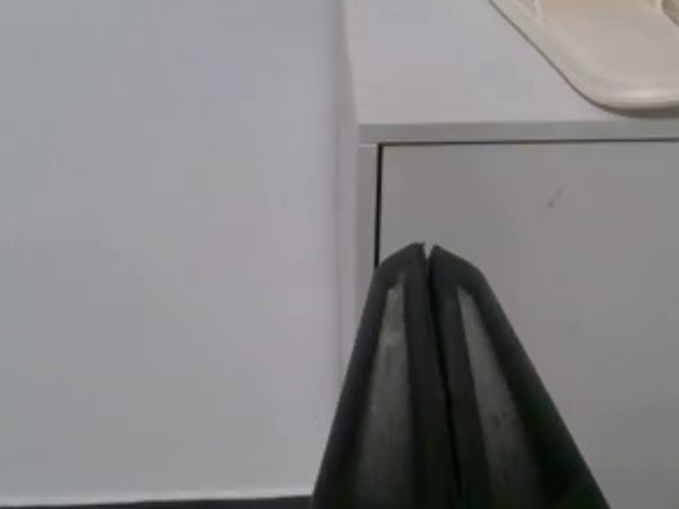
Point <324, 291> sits 0.618 metres from the camera.
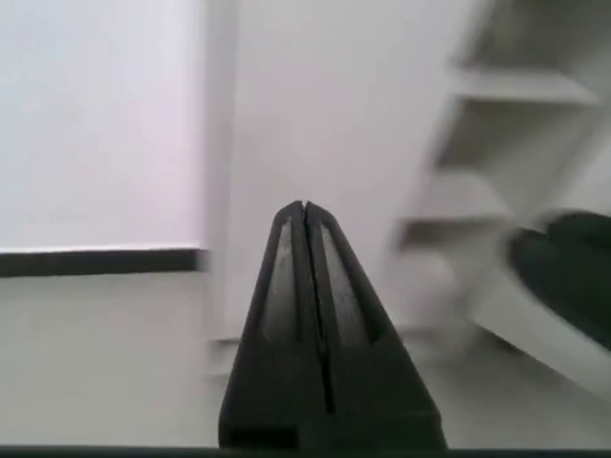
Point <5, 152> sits 0.483 metres from the camera.
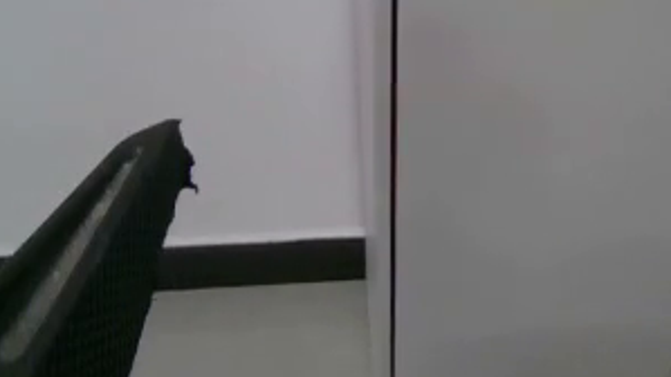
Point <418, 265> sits 0.402 metres from the camera.
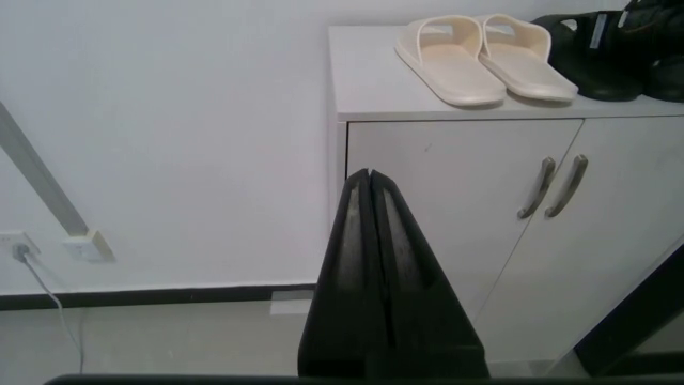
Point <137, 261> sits 0.710 metres from the camera.
